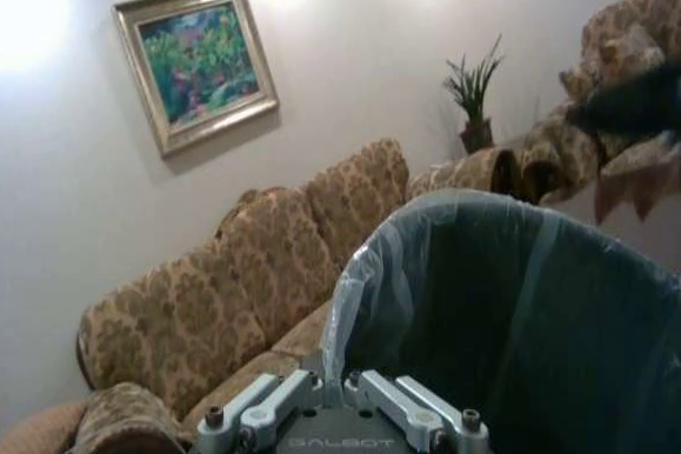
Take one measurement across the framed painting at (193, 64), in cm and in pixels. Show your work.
True size ≈ 77.4 cm
Endpoints: (138, 82), (260, 44)
Size in the image = √((260 - 138)² + (82 - 44)²) = 128 px
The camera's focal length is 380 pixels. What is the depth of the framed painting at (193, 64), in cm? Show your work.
Depth = focal length · true size / size in the image = 380 · 77.4 / 128 = 229.8 cm
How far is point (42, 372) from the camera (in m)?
1.795
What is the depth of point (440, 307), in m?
0.336
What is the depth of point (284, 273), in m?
2.059
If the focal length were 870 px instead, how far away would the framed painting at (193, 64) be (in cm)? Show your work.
Depth = focal length · true size / size in the image = 870 · 77.4 / 128 = 526.1 cm
